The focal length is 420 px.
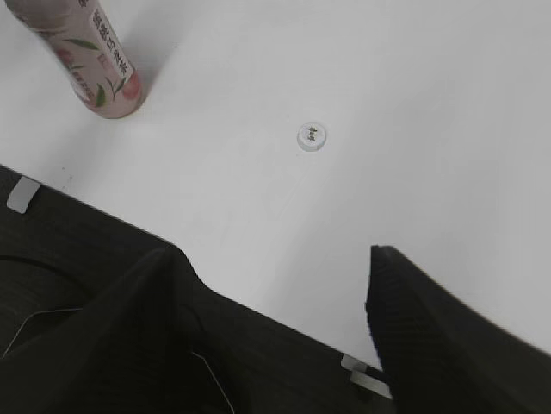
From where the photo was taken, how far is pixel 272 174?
0.442 meters

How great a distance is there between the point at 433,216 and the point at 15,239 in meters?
1.178

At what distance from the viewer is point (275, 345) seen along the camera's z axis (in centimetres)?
112.2

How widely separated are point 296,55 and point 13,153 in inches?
12.73

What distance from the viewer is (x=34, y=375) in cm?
6.4

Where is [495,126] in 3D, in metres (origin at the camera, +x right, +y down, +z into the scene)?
(0.236, -0.070, 0.460)

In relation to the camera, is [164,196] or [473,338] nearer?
[473,338]

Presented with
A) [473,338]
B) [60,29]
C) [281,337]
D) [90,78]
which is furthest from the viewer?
[281,337]

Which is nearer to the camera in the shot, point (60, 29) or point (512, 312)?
point (60, 29)

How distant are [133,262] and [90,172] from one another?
78.9cm

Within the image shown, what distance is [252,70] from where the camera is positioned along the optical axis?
48.1cm

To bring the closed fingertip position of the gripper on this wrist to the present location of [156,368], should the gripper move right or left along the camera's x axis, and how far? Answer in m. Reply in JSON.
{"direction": "left", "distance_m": 0.028}

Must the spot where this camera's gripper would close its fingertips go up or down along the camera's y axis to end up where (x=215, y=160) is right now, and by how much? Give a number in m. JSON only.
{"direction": "up", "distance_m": 0.058}

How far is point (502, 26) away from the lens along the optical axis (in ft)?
1.642

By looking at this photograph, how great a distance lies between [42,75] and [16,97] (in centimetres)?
3.7

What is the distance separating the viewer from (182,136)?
0.455 metres

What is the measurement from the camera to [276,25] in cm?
50.1

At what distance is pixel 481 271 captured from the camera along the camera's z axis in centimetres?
41.0

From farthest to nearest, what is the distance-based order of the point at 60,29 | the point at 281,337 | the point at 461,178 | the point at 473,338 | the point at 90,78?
the point at 281,337 → the point at 461,178 → the point at 90,78 → the point at 60,29 → the point at 473,338

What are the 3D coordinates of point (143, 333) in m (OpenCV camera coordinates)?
(-0.030, 0.031, 0.094)

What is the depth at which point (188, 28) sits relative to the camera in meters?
0.498

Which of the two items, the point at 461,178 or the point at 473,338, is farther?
the point at 461,178

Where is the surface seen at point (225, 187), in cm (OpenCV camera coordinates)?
(-5.3, -0.4, 43.7)

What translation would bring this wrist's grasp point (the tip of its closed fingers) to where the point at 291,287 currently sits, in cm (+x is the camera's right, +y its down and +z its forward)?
(1.5, 6.7, 28.4)

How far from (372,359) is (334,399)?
79.2 cm

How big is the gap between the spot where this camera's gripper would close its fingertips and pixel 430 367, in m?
0.051

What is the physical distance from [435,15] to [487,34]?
6.4 cm
